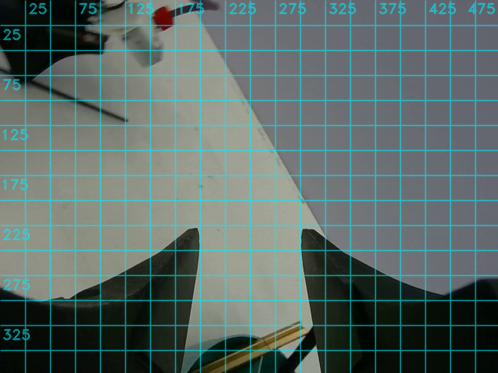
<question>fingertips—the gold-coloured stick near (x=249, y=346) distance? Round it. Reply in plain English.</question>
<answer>19 cm away.</answer>
